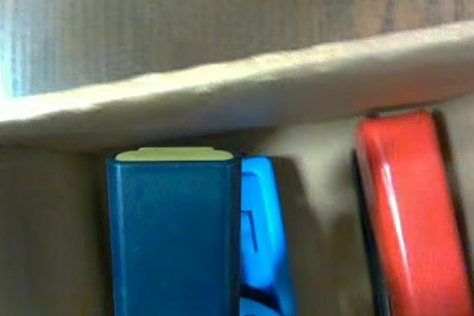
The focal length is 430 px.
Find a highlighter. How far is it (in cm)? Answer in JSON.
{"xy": [173, 183], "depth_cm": 7.4}
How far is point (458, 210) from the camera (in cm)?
14.2
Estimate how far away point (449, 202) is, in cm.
13.3
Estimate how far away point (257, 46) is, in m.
0.167
